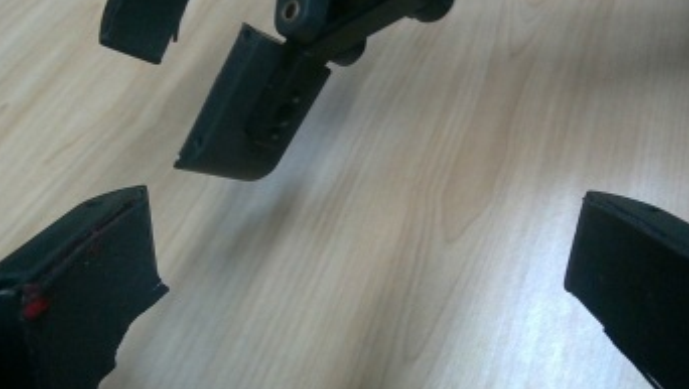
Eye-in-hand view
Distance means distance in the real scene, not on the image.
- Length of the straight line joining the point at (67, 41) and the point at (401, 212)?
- 10.2 inches
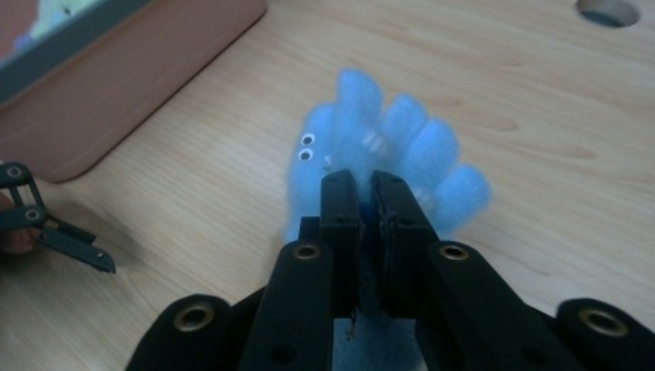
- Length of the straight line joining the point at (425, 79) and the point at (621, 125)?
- 5.4 inches
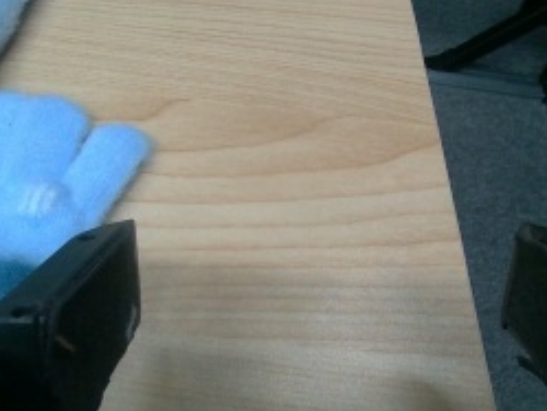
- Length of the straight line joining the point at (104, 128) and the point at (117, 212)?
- 1.1 inches
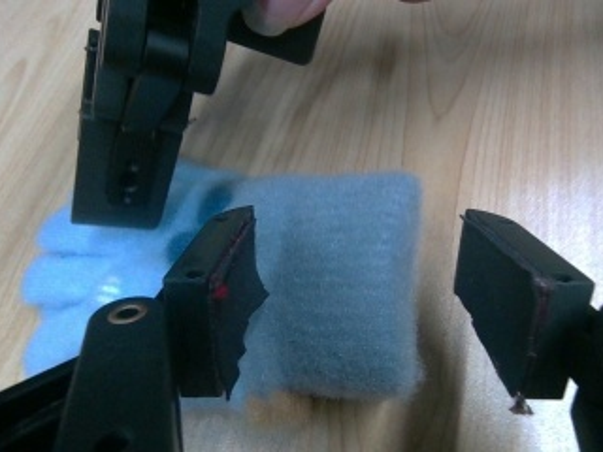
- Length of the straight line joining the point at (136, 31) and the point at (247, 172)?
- 3.6 inches
